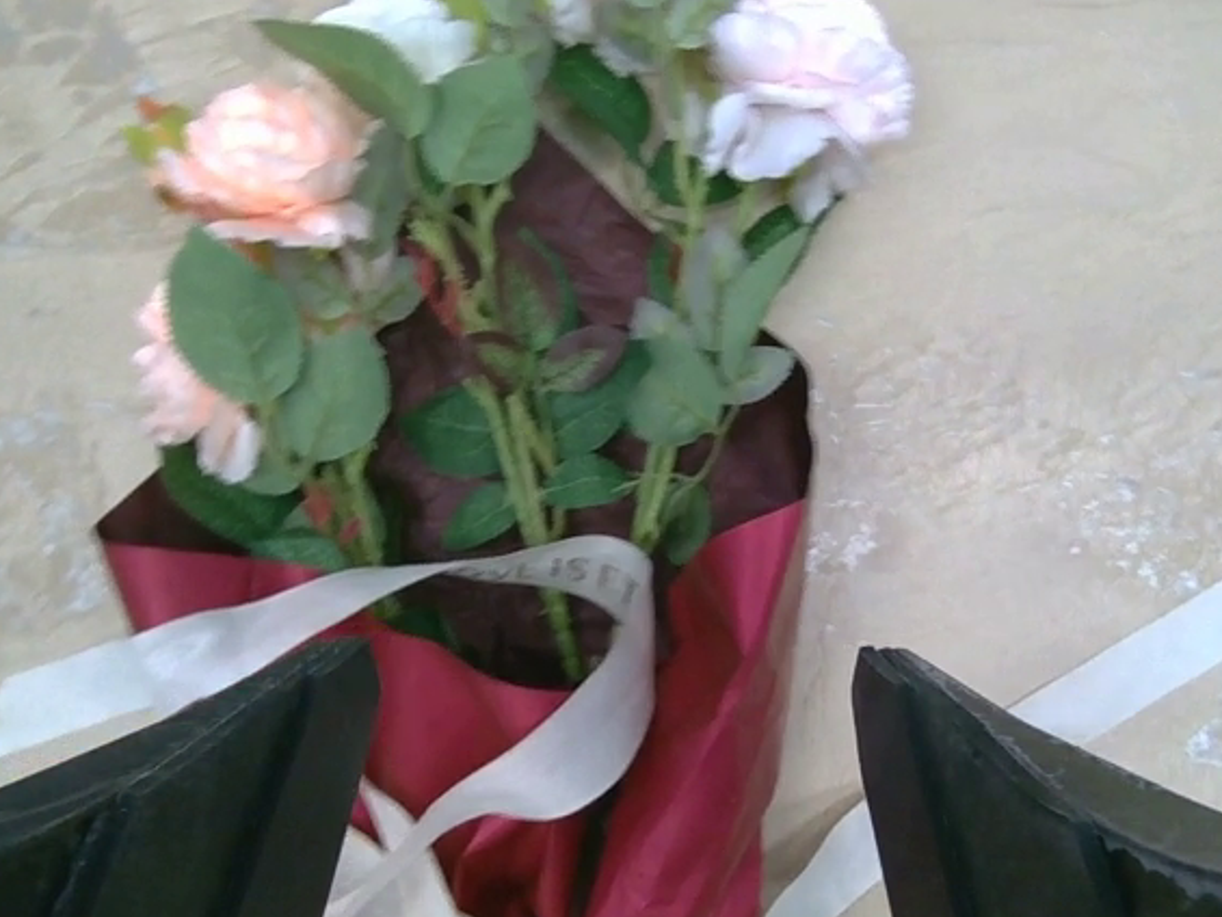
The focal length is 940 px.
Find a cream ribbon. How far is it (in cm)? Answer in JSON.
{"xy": [184, 660], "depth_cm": 26.0}
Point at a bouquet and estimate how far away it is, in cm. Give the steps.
Position in the image: (604, 383)
Opposite edges: (141, 380), (802, 503)
Apparent size = sqrt((802 - 141)^2 + (503 - 380)^2) = 672 px
Actual size ≈ 20.6 cm
Distance = focal length * actual size / apparent size = 940 * 20.6 / 672 = 28.8 cm
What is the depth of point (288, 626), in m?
0.260
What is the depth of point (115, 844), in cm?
7.7
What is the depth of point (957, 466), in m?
0.330
